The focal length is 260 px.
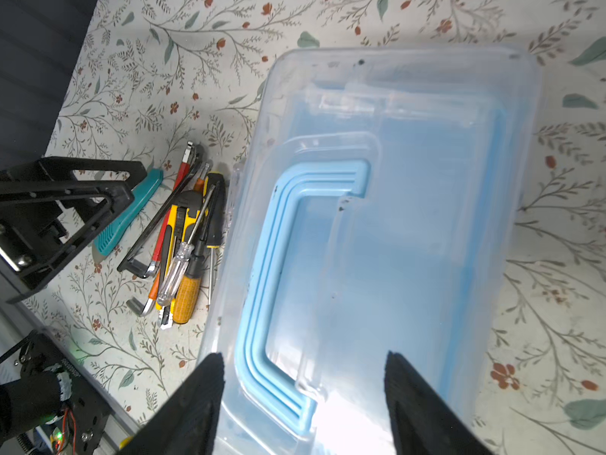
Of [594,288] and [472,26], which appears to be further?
[472,26]

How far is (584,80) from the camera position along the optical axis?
0.644 feet

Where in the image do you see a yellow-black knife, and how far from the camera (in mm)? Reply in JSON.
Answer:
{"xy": [181, 220], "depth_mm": 307}

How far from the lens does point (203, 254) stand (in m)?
0.307

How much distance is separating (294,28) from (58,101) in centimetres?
51.3

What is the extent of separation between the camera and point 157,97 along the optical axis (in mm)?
378

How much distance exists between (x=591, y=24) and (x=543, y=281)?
0.196 meters

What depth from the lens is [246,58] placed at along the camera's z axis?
0.324 metres

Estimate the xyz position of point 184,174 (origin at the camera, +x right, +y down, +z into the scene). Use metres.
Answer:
(-0.156, -0.066, 0.336)

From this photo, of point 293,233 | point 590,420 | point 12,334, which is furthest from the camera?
point 12,334

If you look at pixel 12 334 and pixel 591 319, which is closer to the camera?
pixel 591 319

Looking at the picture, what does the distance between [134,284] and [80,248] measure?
0.212 meters

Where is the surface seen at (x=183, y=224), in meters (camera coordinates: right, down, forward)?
(-0.143, -0.004, 0.308)

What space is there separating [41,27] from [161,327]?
55.2cm

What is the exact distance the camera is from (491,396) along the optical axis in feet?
0.653

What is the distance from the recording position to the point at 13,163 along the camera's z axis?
47.8cm

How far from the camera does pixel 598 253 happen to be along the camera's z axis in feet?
0.604

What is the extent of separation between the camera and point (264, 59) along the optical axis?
31.4cm
